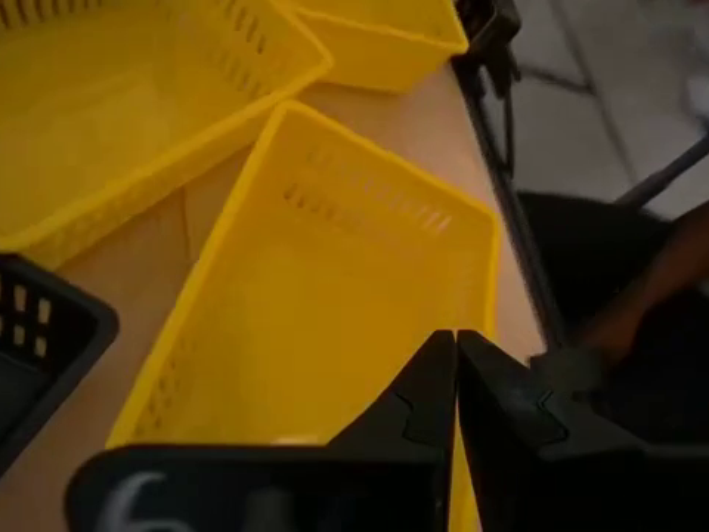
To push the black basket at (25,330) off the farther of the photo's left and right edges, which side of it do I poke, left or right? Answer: left
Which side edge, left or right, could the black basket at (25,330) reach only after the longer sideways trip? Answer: right
